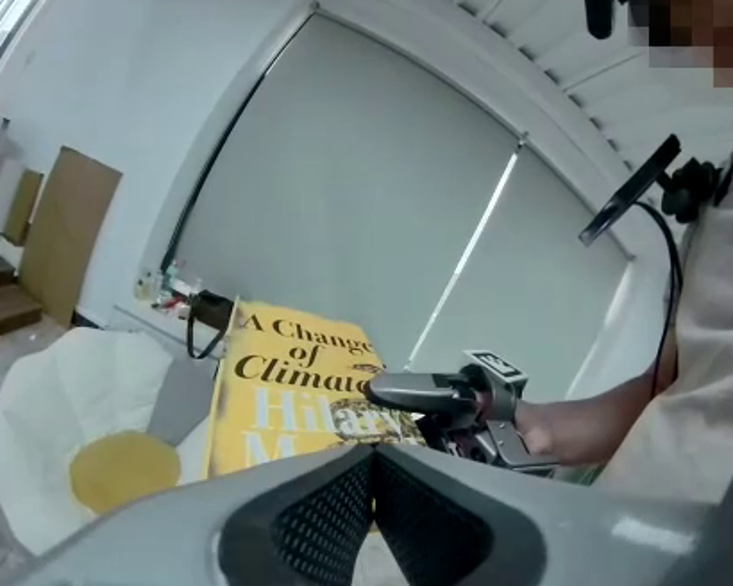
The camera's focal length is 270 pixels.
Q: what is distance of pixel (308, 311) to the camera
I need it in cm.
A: ~170.2 cm
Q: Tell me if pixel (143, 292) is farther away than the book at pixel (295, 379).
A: yes
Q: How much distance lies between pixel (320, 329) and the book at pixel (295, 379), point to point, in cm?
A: ~9.3 cm
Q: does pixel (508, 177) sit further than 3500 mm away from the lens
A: no
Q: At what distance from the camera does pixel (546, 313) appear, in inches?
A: ~76.0 in
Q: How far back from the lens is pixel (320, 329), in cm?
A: ~31.3 cm
